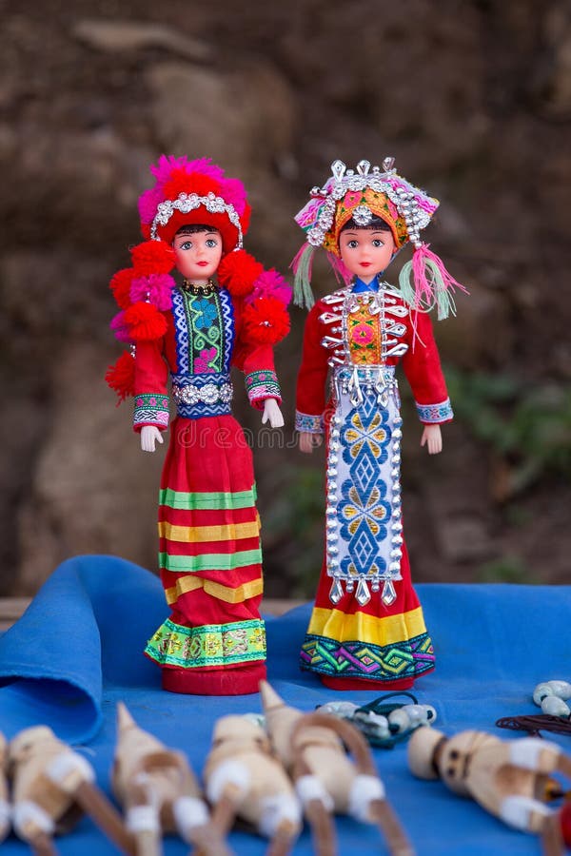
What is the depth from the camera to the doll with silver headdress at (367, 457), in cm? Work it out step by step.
Opposite edges: (387, 157), (387, 692)
True size across the view ≈ 26.7 cm
Apparent size = 692 − 157 = 535 px
Focal length ≈ 2460 px
Distance from the camera = focal length × true size ÷ apparent size = 2460 × 26.7 ÷ 535 = 122.8 cm
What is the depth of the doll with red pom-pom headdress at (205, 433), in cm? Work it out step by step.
Opposite edges: (205, 158), (185, 694)
True size across the view ≈ 26.5 cm
Apparent size = √((205 − 185)² + (694 − 158)²) = 536 px
Distance from the camera = focal length × true size ÷ apparent size = 2460 × 26.5 ÷ 536 = 121.6 cm
